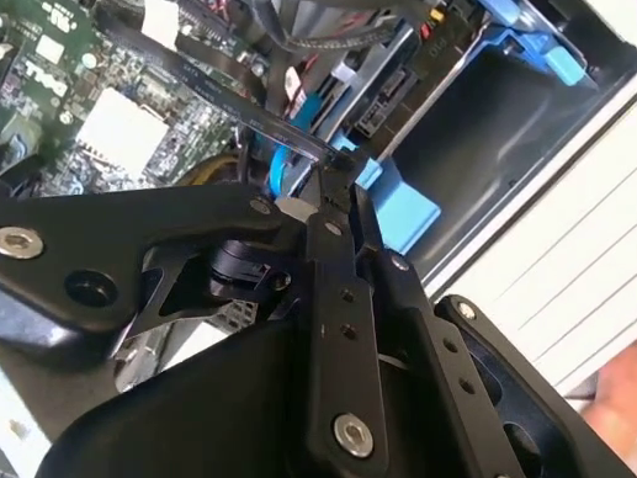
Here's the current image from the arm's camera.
From where the picture was taken, pixel [93, 200] is about 8.5 cm away.
The segment joining the disk at [399, 207] and pixel [627, 109] has a length of 8.7 cm.
The straight-line distance between pixel [52, 323] and pixel [93, 200] is 2.8 cm.
In this photo, of pixel [192, 182] and the disk at [399, 207], the one closer to the camera is the disk at [399, 207].
Going straight from pixel [388, 191] to pixel [561, 260] covers 25.9 cm.
The estimated depth of pixel [52, 323] from the camera is 6.4 cm.
Pixel [388, 191] has a depth from the camera of 19.7 cm.
